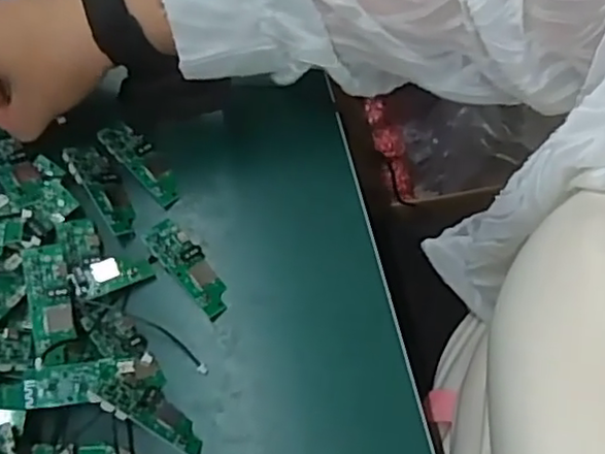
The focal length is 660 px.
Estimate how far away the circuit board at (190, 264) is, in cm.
41.9
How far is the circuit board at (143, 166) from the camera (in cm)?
44.5
